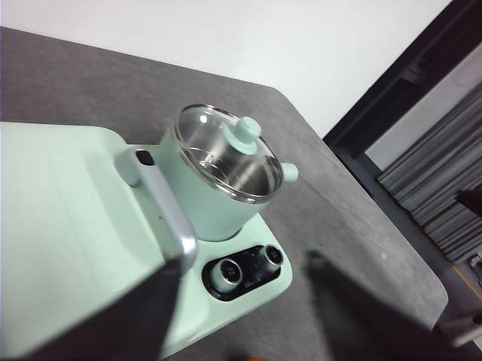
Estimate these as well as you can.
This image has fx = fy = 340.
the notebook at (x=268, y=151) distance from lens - notebook not found
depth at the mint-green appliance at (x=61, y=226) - 28.8 centimetres
